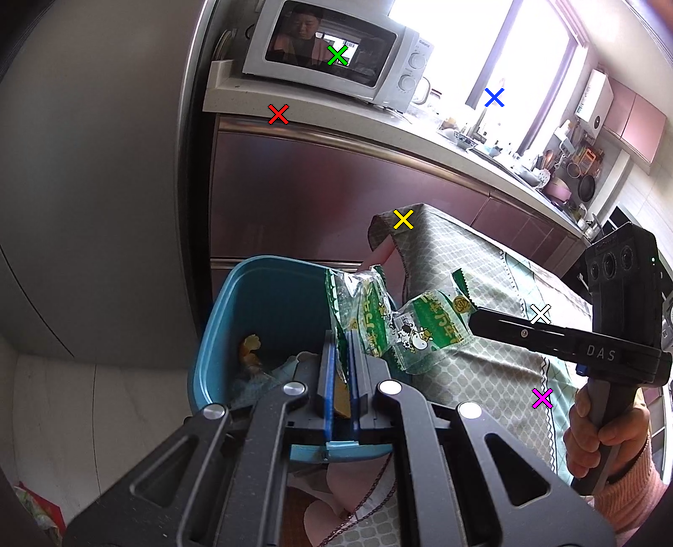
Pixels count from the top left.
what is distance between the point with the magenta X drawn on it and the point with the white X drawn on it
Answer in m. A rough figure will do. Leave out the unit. 0.16
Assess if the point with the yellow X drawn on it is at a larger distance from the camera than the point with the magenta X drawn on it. Yes
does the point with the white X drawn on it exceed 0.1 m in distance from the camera Yes
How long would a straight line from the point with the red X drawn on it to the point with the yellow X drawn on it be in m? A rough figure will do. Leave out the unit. 0.27
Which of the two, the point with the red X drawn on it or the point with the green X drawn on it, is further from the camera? point with the green X drawn on it
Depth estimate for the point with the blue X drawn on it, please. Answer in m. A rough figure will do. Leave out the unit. 0.74
